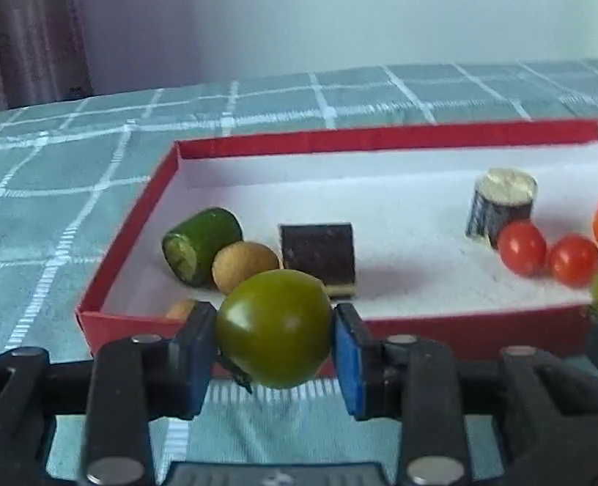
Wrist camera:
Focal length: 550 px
Question: the camera and the dark sugarcane chunk at column 316, row 252 more than 40 centimetres apart? Reply YES or NO.
Answer: NO

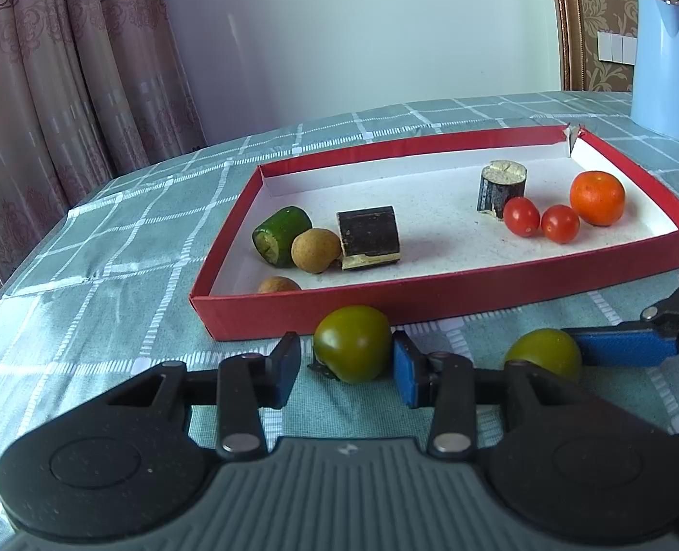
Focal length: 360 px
Question: the camera and the red tray at column 454, row 287 more than 30 centimetres apart? Reply YES or NO.
Answer: NO

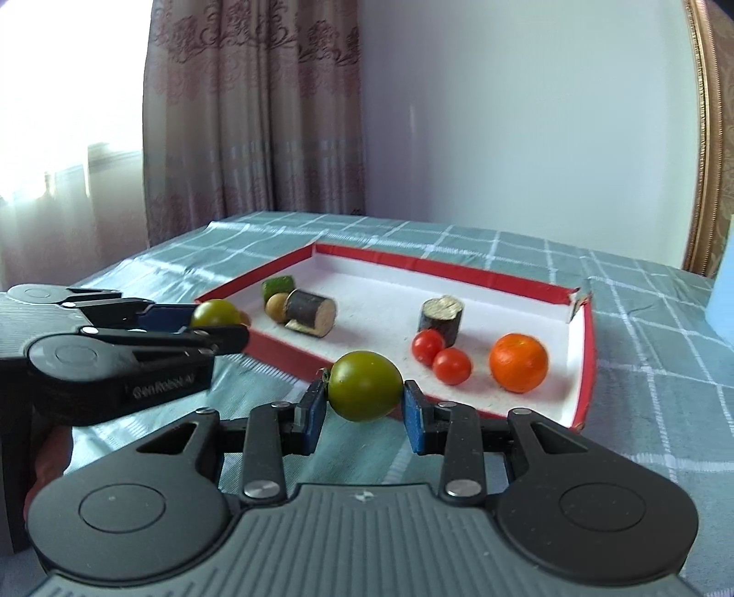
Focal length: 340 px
Question: the camera and the surface at column 371, row 23 more than 200 centimetres apart? Reply YES or NO.
Answer: NO

